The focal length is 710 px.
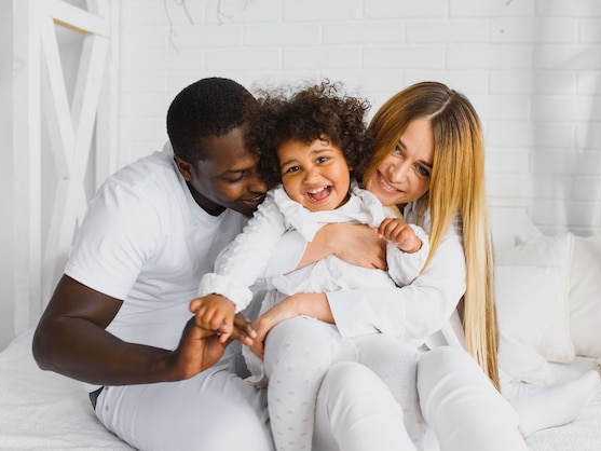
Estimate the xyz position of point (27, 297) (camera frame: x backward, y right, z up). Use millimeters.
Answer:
(-2292, -875, -230)

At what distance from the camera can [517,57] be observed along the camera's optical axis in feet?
8.46

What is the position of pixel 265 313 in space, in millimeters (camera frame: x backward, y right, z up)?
(-1437, -69, -177)

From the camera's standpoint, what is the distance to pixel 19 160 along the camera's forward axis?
7.29 ft

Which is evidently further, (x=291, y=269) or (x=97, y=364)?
(x=291, y=269)

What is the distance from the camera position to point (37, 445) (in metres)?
1.41

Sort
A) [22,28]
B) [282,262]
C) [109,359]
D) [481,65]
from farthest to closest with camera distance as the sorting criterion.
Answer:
[481,65] > [22,28] > [282,262] > [109,359]

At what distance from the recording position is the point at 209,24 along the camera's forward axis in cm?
278

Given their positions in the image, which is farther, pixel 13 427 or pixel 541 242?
pixel 541 242

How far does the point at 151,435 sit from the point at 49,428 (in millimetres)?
295

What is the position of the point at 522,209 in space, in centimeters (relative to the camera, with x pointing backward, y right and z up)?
(-259, 81, 6)

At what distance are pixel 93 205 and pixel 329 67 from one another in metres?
1.47

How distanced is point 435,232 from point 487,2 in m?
1.35

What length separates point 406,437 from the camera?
112cm

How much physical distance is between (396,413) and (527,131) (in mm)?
1714

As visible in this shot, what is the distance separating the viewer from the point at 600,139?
2557mm

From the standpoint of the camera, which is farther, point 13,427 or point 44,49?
point 44,49

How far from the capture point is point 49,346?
131 cm

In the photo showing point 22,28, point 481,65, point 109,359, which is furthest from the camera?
point 481,65

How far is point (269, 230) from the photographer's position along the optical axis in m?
1.50

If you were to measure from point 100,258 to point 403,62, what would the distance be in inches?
64.2

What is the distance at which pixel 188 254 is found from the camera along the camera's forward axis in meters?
1.56

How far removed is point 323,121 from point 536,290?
3.43 feet
